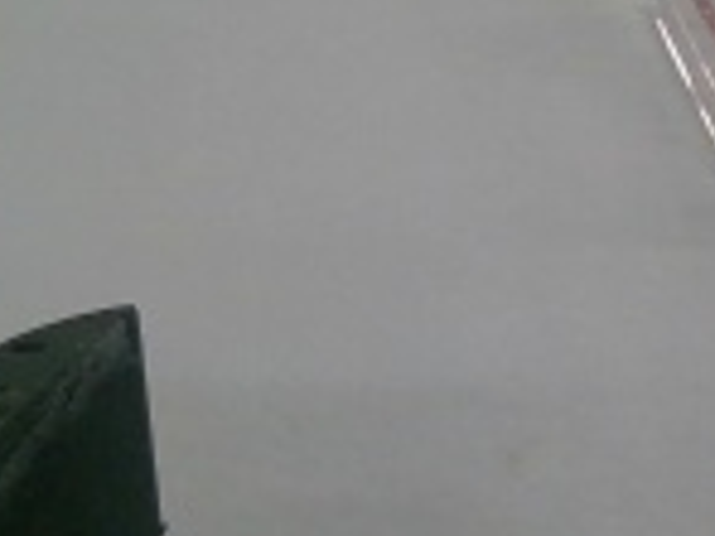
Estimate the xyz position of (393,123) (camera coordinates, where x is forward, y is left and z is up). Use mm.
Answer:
(237, -9, 32)

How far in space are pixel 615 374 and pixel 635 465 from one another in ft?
0.067

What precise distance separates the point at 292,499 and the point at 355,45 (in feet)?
0.432

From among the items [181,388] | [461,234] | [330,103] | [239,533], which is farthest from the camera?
[330,103]

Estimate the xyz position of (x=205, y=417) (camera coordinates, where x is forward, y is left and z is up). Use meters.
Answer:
(0.175, 0.024, -0.025)

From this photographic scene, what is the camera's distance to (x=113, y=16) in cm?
26.2

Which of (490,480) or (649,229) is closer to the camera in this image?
(490,480)

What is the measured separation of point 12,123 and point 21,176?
0.018 metres

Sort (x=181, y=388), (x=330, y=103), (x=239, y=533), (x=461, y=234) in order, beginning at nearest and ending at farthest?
(x=239, y=533) → (x=181, y=388) → (x=461, y=234) → (x=330, y=103)

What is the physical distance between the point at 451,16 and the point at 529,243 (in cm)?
8.6

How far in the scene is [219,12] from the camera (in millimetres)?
267

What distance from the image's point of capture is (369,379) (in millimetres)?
183

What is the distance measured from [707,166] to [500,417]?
0.092 metres

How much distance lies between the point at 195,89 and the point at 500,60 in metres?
0.073

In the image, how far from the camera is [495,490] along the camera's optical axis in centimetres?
16.6

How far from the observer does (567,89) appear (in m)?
0.252

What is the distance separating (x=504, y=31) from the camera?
10.56 inches

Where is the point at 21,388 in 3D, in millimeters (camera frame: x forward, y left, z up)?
(82, 25, -9)

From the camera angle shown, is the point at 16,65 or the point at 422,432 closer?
the point at 422,432

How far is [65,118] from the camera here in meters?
0.232

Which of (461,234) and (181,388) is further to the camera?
(461,234)

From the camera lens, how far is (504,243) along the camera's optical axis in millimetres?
210

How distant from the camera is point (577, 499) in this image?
165 millimetres
